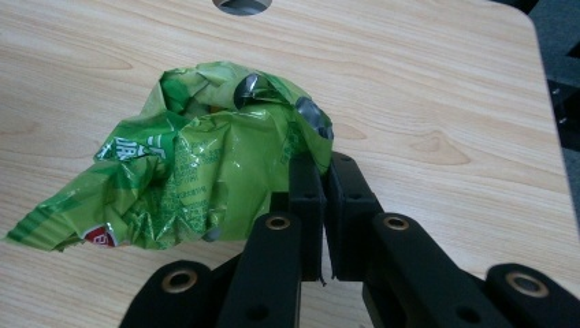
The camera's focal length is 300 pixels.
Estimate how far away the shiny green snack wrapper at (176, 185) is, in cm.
10.1
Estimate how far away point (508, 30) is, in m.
0.258
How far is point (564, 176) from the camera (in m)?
0.188
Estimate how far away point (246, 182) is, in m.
0.101
